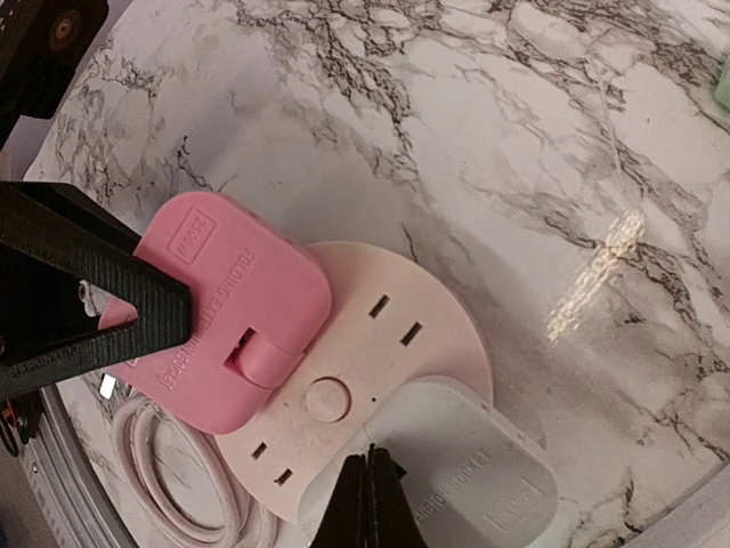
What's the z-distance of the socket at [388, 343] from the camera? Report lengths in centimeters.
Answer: roughly 11.5 cm
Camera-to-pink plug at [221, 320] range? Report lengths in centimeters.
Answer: roughly 10.4 cm
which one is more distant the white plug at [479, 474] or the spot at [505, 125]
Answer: the spot at [505, 125]
